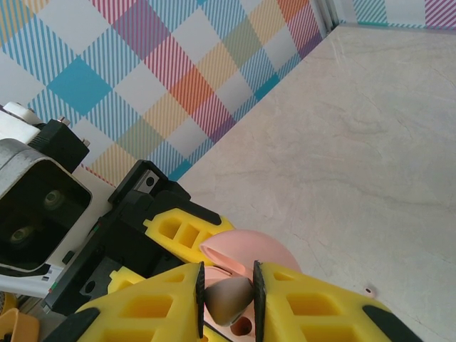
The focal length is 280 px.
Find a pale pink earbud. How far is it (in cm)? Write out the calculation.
Location: (228, 303)
Edges: (221, 280), (240, 315)
Apparent span = √((240 − 221)² + (315 − 280)²) = 40 px
True span ≈ 1.2 cm
Depth = focal length × true span ÷ apparent span = 280 × 1.2 ÷ 40 = 8.4 cm
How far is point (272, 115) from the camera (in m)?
0.661
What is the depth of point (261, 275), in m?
0.078
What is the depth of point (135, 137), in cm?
67.2
